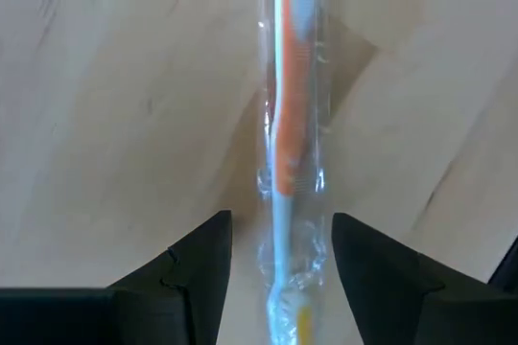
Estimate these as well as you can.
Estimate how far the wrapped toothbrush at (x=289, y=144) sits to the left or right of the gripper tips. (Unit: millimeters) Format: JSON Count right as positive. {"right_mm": 3}
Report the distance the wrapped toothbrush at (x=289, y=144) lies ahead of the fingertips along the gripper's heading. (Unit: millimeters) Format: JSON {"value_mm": 12}
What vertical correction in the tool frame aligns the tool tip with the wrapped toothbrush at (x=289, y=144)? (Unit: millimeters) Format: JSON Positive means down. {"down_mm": -28}
